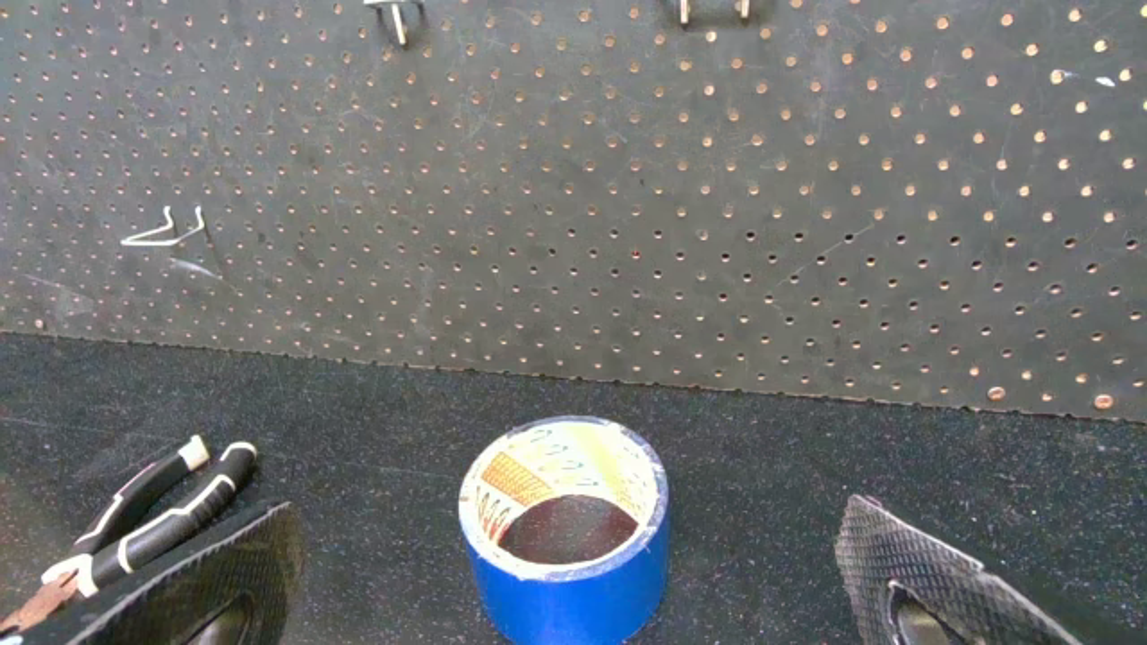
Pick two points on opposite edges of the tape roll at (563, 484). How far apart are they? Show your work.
Real size ≈ 7.9 cm
Opposite edges: (463, 530), (667, 530)
Size in the image = 667 − 463 = 204 px
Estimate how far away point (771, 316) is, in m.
0.345
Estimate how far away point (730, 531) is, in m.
0.279
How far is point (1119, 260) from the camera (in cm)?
28.8
